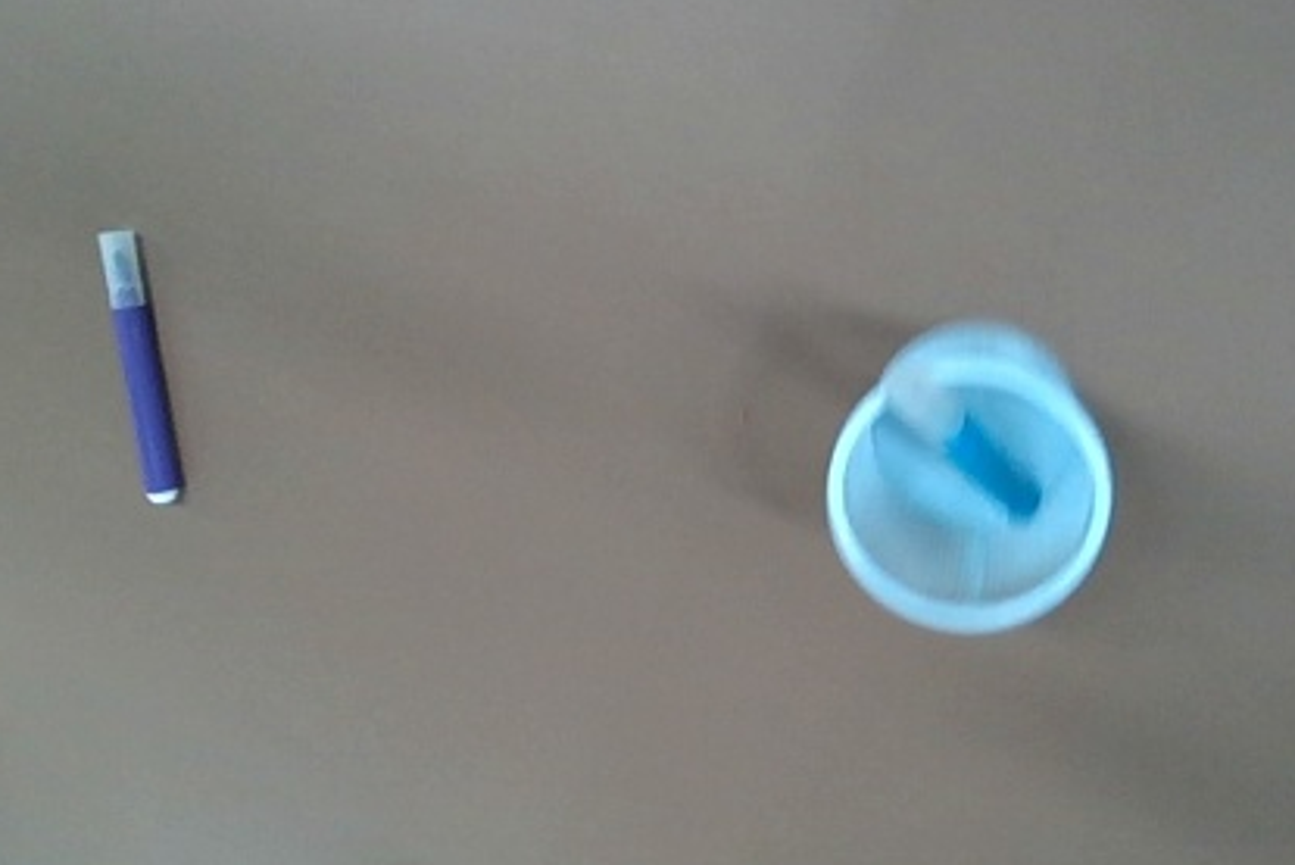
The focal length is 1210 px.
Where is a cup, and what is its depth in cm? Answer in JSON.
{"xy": [972, 519], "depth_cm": 48.2}
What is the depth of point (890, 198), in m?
0.465
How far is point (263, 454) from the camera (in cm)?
58.1
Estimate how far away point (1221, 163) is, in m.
0.429
